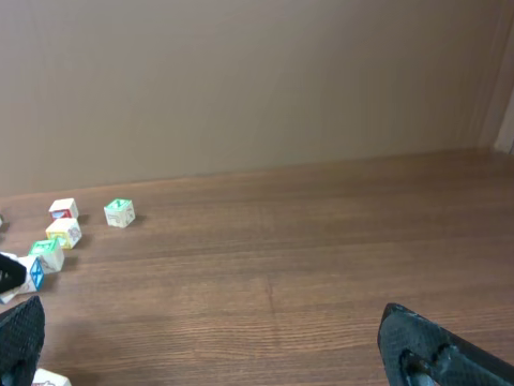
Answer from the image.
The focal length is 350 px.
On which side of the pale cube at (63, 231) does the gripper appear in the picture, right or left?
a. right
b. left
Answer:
a.
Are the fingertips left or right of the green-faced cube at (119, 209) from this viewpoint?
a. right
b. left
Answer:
a.
